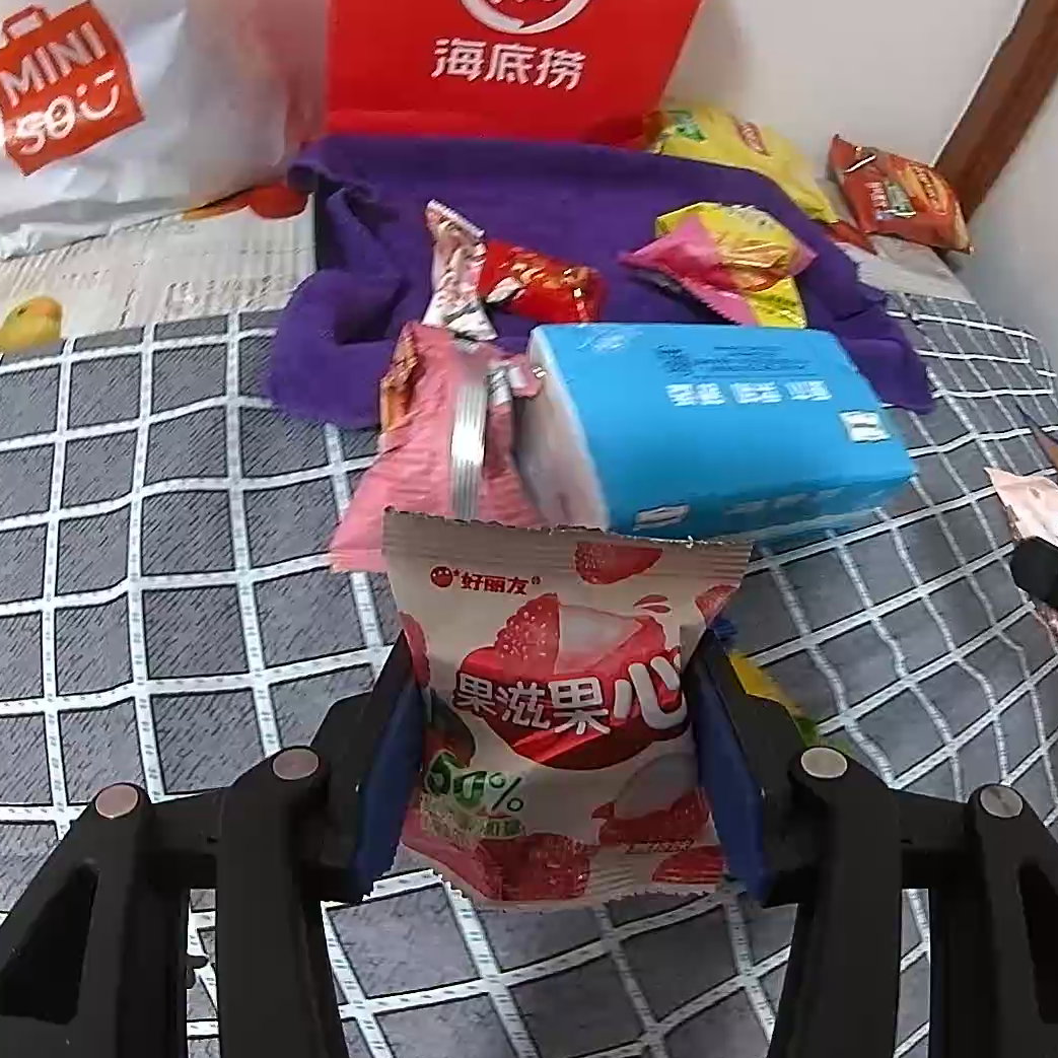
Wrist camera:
Q1. Would a student be correct in claiming the camera is closer to the strawberry gummy packet @ (554, 643) than to the red candy wrapper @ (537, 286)?
A1. yes

Q2. Does the strawberry gummy packet @ (554, 643) miss out on being the less distant of it and the red candy wrapper from the lens?
A2. no

